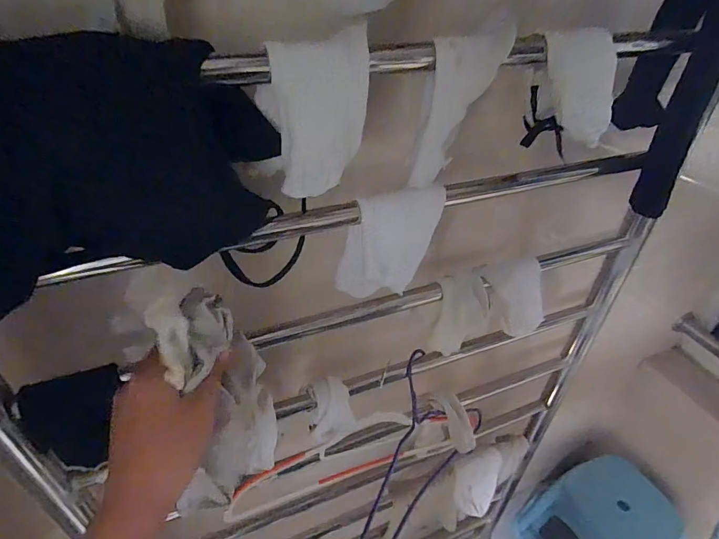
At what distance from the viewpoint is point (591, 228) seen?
2.160ft

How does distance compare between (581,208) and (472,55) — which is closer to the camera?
(472,55)

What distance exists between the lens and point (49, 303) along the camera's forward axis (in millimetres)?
426

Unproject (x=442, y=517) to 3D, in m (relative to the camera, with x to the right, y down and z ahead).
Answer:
(0.178, 0.528, 0.893)

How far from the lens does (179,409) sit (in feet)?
0.986

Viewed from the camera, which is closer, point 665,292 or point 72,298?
point 72,298

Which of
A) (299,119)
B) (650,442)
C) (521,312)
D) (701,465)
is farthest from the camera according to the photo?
(650,442)

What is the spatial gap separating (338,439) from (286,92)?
469 millimetres

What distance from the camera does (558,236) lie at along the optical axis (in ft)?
2.241

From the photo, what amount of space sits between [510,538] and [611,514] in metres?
0.338

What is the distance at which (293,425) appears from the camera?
1.895 feet

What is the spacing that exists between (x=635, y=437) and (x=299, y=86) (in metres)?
1.359

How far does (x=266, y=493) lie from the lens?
811 millimetres

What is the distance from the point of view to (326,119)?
0.984 feet

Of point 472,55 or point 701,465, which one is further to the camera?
point 701,465

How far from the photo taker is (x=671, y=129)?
0.457 metres

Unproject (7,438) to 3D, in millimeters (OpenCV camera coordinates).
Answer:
(-308, 147, 366)

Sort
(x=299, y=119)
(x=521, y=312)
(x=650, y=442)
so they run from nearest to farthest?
1. (x=299, y=119)
2. (x=521, y=312)
3. (x=650, y=442)

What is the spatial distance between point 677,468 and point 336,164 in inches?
50.89

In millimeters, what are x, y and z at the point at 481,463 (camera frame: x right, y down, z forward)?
(259, 412, 889)

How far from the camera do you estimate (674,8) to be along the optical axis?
0.421 metres

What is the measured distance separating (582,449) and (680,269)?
62.9 centimetres

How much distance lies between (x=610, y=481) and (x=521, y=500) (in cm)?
37.1
